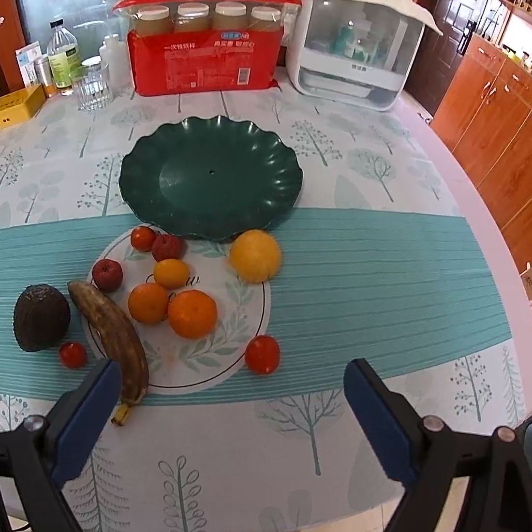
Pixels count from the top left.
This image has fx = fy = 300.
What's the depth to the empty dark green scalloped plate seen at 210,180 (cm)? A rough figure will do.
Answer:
around 38 cm
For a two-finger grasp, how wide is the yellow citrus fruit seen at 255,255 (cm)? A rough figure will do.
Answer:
around 5 cm
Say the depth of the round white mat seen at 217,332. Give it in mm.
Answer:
around 292 mm
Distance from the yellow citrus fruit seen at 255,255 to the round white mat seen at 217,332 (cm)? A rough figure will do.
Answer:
around 9 cm
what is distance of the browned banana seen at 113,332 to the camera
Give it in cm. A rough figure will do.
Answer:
around 25 cm
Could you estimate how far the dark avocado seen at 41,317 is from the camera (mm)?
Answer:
around 235 mm
